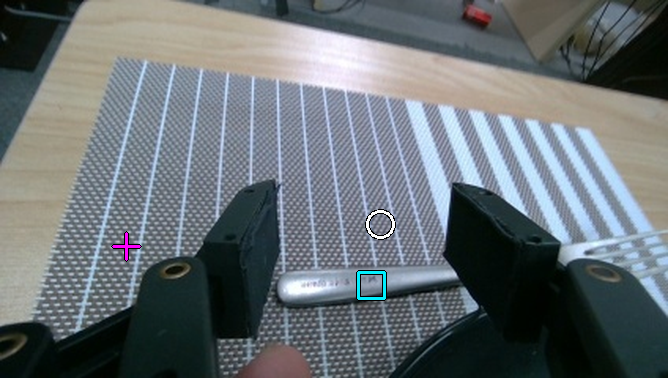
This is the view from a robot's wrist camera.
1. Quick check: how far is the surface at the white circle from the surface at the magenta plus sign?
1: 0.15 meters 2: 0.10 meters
2
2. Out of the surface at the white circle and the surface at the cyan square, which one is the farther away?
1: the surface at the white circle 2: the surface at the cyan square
1
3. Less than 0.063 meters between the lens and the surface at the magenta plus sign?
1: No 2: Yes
1
